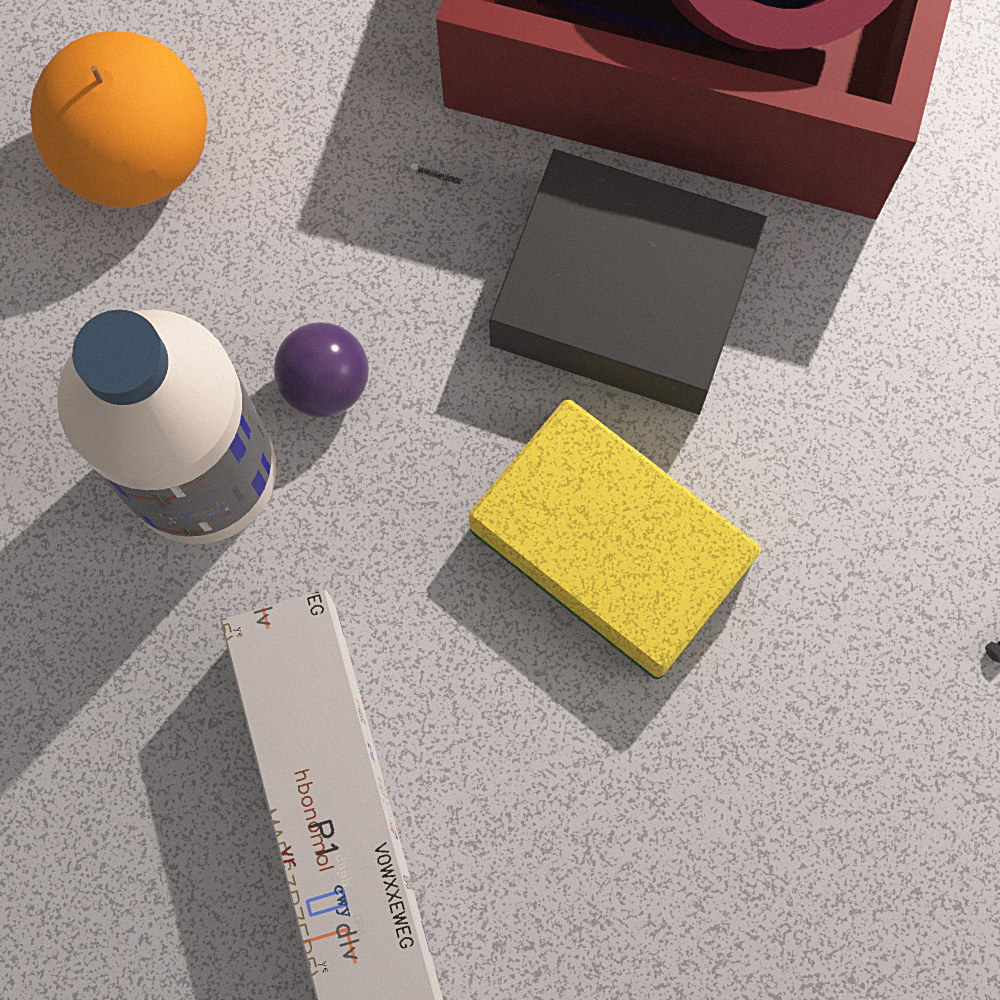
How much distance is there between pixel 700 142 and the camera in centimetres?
70.5

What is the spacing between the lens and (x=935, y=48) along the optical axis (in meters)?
0.664

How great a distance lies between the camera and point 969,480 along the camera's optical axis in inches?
27.42

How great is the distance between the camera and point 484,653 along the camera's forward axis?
26.78 inches

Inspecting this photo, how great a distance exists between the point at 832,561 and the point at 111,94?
355 mm

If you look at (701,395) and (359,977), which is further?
(701,395)

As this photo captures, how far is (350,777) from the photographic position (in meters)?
0.628

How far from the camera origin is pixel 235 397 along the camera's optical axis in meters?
0.599

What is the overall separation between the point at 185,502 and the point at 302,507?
78 mm

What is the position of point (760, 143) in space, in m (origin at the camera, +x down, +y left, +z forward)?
(-0.150, -0.110, 0.691)

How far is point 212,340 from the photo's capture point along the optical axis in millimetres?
601

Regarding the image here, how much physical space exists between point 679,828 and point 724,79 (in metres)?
0.302

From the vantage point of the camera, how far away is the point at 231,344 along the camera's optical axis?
71.5 cm

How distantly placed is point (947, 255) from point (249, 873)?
398mm

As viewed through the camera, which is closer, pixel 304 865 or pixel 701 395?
pixel 304 865

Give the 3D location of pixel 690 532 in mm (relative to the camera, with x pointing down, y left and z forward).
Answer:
(13, -77, 666)

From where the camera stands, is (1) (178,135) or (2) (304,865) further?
(1) (178,135)
